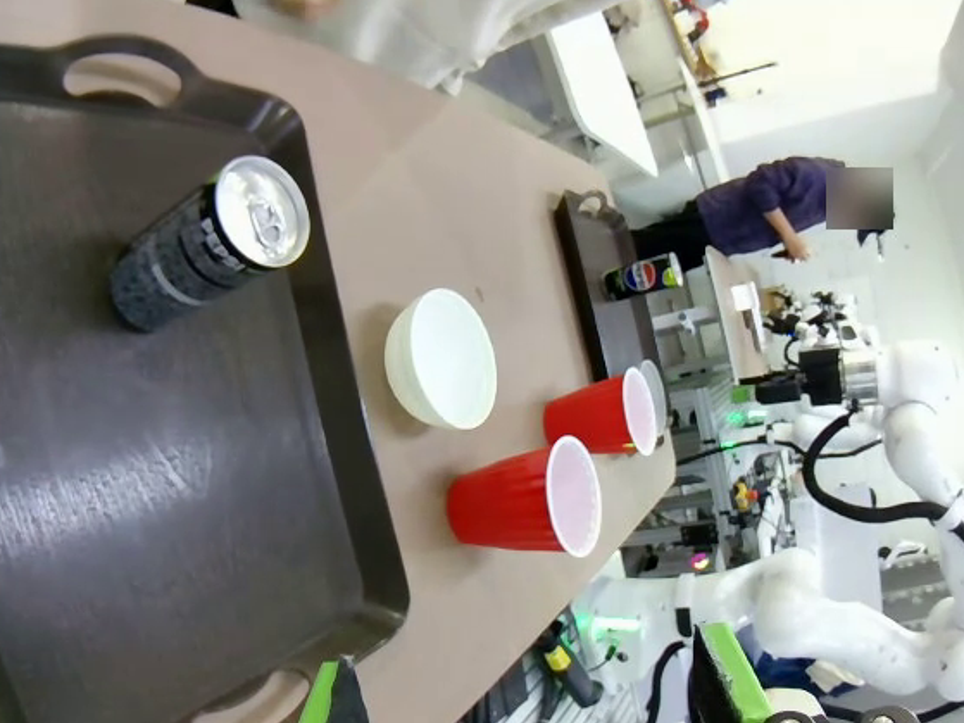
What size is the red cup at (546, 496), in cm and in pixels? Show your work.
True size ≈ 13.1 cm
Opposite edges: (447, 496), (600, 496)
Apparent size = 600 - 447 = 153 px
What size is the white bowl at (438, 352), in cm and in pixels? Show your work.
True size ≈ 10.8 cm
Opposite edges: (440, 289), (440, 427)
Apparent size = 427 - 289 = 138 px
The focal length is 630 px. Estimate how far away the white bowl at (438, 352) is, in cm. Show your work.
Depth = focal length × true size / apparent size = 630 × 10.8 / 138 = 49.3 cm
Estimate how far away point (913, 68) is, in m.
2.801
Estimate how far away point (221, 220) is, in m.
0.223
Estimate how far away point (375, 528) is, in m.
0.415
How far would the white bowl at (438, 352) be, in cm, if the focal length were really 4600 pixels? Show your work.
Depth = focal length × true size / apparent size = 4600 × 10.8 / 138 = 360.0 cm
